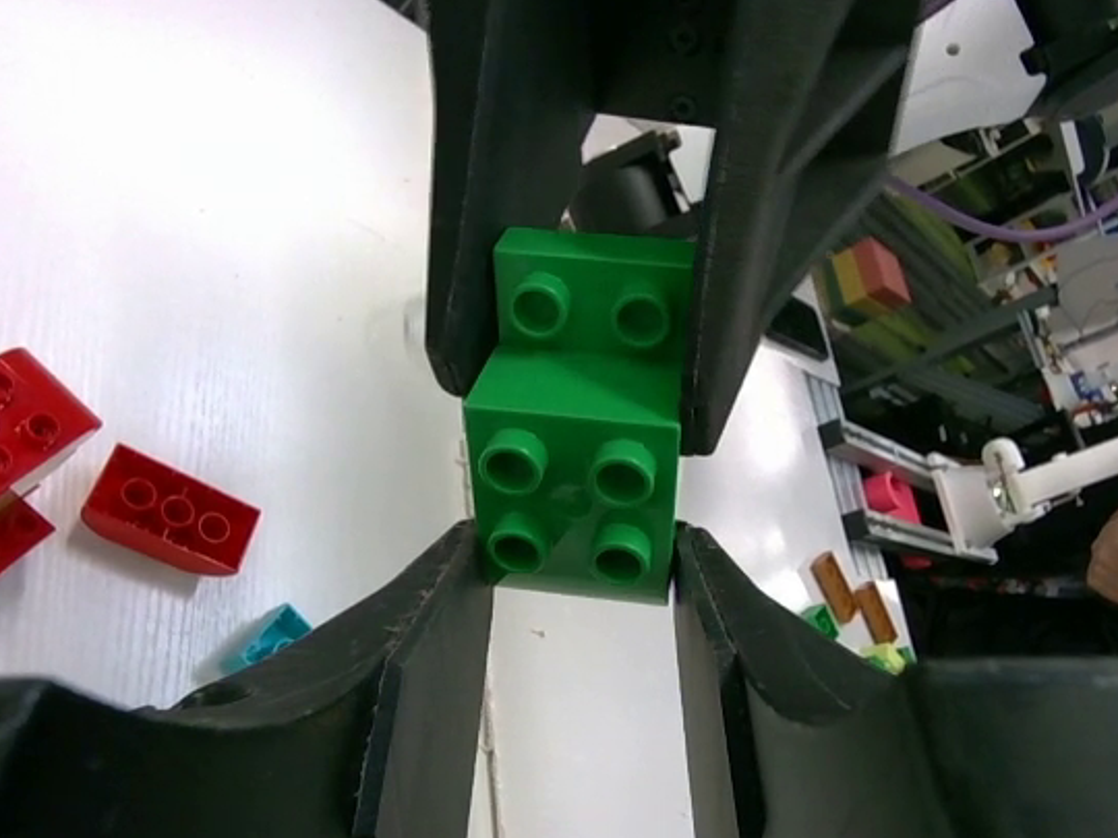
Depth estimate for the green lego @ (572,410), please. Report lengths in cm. about 11.7cm
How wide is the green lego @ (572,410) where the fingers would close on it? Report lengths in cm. about 3.1cm
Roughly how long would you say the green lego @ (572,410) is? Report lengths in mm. about 58mm
